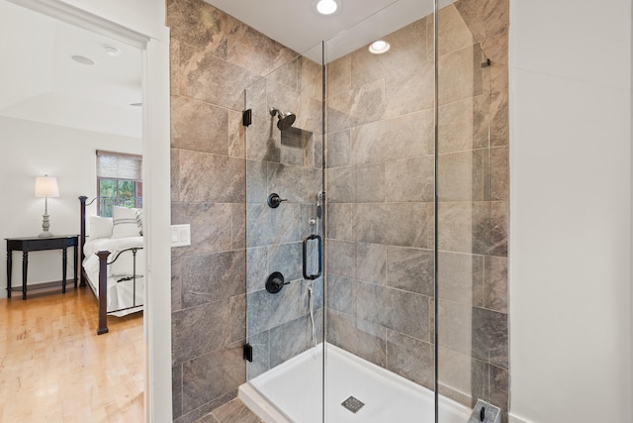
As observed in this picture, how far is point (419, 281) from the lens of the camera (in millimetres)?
1436

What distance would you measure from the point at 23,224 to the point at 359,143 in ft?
16.2

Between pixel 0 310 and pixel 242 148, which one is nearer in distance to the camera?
pixel 242 148

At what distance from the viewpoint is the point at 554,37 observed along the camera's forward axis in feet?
4.16

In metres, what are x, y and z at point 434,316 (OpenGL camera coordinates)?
(0.55, -0.48, -1.33)

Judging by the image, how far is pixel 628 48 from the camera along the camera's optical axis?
1.11 metres

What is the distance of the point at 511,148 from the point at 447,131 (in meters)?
0.32

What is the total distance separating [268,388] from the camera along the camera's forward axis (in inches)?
66.6

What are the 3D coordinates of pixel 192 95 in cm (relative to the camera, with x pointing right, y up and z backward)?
(-65, 61, -152)

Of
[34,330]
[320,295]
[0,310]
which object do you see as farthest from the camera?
[0,310]

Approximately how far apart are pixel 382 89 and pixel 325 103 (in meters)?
0.30

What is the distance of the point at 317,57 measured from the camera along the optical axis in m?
1.60

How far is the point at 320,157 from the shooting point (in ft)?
5.13

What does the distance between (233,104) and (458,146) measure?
1.25 m

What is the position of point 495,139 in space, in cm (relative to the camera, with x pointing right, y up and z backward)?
(87, 35, -140)

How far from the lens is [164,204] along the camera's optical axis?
1.42 m

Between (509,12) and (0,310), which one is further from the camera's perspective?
(0,310)

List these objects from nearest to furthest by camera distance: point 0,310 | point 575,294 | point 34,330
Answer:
point 575,294, point 34,330, point 0,310

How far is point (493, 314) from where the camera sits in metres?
1.42

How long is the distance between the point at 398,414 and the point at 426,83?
5.29 ft

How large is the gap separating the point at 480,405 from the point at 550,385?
319 millimetres

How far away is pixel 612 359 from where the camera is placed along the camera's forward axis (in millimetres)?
1152

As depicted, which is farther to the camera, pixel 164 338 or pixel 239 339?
pixel 239 339
